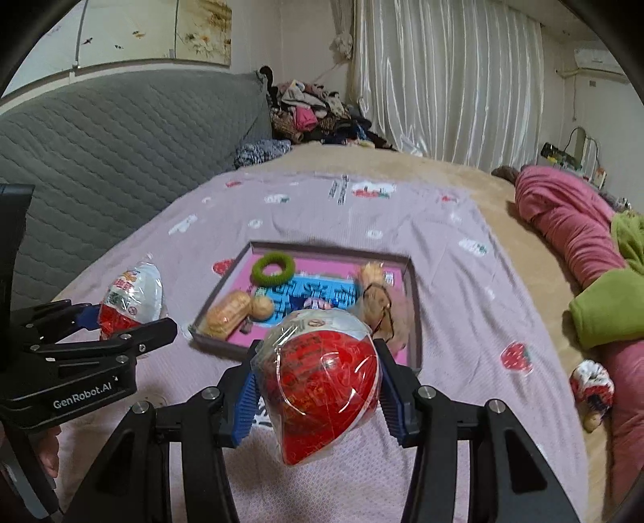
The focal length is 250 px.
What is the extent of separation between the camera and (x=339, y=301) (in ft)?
1.252

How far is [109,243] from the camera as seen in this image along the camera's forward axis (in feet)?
1.754

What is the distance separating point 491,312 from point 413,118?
2.330 m

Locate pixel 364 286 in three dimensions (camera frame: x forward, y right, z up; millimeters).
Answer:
(371, 67, -7)

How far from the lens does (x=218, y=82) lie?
3.010 ft

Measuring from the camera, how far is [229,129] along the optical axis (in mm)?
1045

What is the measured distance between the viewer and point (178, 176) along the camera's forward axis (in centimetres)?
78.9

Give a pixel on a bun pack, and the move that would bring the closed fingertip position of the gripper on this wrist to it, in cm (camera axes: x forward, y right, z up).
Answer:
[230,316], offset (18.5, -12.1, -1.0)

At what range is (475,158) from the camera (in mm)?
2029

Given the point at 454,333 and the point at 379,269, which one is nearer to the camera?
the point at 454,333

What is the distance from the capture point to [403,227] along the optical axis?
53.4cm

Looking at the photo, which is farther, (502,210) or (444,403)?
(502,210)

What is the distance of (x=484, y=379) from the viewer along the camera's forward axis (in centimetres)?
25.2

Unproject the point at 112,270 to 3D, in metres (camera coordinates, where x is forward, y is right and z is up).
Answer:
(0.421, -0.479, 0.025)

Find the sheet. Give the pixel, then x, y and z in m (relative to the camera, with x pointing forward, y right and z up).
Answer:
(463,302), at (0.368, 0.243, -0.036)

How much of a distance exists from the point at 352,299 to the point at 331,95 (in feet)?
7.595

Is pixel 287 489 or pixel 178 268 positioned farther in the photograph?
pixel 178 268

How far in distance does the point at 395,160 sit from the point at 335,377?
1323 mm
